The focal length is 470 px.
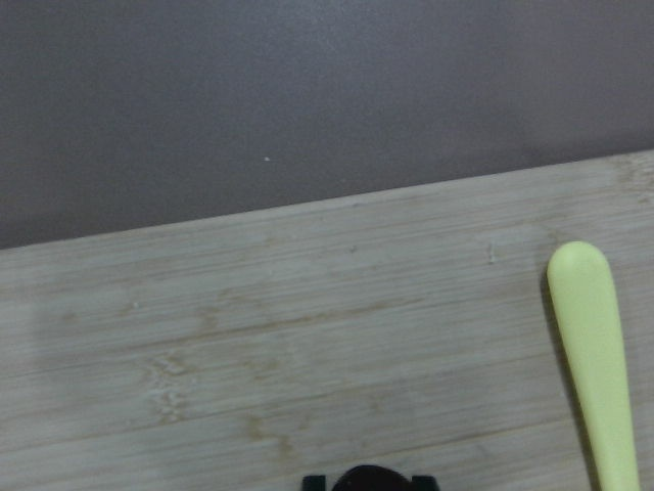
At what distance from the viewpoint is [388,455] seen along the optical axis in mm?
163

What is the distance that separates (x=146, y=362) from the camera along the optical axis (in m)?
0.16

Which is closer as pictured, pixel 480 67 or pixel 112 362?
pixel 112 362

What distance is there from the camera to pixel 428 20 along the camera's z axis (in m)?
0.18

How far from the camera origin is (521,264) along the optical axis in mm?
172

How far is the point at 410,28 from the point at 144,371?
157 mm

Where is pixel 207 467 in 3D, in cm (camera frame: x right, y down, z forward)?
(-4.0, 7.5, 15.9)

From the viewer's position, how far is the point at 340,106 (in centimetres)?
17.5

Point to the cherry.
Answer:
(370, 479)

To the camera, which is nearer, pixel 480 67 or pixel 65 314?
pixel 65 314

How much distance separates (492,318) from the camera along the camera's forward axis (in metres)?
0.17

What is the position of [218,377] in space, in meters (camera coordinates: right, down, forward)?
(-0.038, 0.046, 0.161)

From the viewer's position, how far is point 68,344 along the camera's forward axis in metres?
0.16

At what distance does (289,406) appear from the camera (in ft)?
0.53

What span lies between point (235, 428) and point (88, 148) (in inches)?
4.35

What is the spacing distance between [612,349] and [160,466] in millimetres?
160

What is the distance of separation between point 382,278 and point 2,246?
133 millimetres
